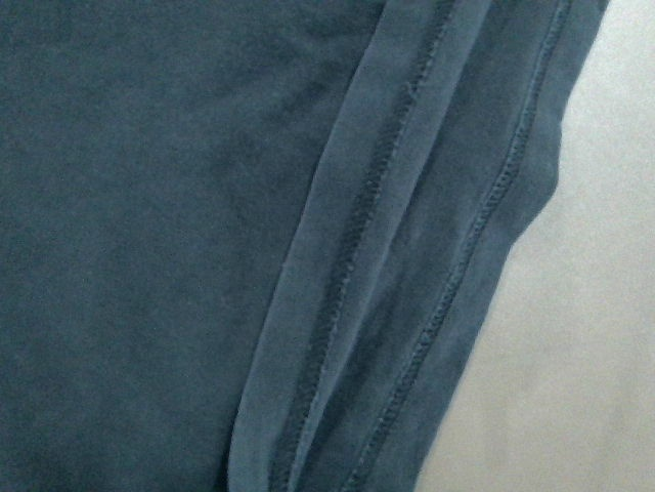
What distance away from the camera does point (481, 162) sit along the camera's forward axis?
16.0 centimetres

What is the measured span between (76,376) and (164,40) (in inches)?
4.17

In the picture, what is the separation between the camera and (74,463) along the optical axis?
5.32 inches

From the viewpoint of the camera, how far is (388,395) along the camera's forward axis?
154 mm

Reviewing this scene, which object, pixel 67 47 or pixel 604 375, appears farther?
pixel 604 375

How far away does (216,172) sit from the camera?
0.149m

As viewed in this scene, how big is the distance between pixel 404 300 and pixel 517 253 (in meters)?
0.047

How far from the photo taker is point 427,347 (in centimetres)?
15.7

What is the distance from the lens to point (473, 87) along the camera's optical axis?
163 millimetres

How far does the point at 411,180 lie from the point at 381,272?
3.2 centimetres

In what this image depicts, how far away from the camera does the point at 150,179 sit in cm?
14.6

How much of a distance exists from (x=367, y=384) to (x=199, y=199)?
8.0 centimetres

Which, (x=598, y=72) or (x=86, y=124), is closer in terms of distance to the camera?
(x=86, y=124)

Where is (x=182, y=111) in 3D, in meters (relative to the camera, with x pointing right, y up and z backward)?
(-0.046, 0.042, -0.149)

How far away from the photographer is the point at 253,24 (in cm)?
15.3

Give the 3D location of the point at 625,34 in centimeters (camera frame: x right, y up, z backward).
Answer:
(11.4, 8.1, -18.1)

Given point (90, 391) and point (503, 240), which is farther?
point (503, 240)

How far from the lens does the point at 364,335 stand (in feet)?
0.502

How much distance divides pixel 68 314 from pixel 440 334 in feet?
0.381

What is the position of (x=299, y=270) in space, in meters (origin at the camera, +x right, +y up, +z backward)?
(-0.009, -0.008, -0.151)

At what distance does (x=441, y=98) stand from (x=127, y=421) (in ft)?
0.467
